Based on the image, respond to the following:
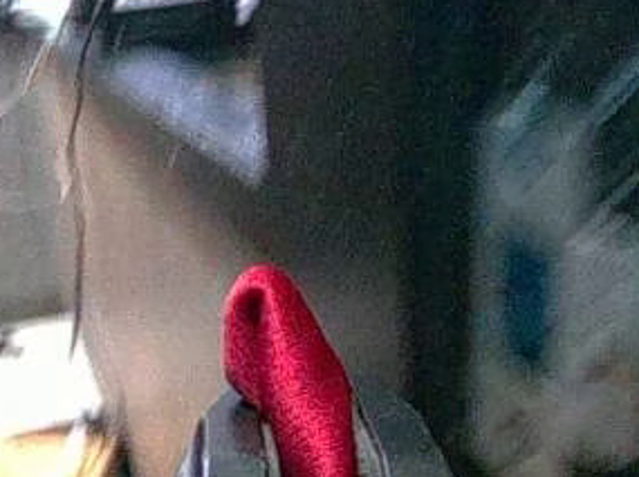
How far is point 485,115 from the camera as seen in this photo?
16.8 cm

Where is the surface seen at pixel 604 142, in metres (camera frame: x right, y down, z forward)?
(0.046, -0.016, 0.157)

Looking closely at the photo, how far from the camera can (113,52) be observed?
3.137ft

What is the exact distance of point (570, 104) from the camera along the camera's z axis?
15.8cm

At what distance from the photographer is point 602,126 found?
0.515 feet

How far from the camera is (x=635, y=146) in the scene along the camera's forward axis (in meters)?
0.155

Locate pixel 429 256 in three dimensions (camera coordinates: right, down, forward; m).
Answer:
(0.021, 0.004, 0.182)

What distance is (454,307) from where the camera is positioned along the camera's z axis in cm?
18.4

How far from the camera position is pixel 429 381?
7.56 inches

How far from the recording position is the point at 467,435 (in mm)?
191

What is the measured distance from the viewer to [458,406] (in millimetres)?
191

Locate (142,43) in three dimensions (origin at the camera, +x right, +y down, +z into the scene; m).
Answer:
(-0.191, -0.209, 0.975)
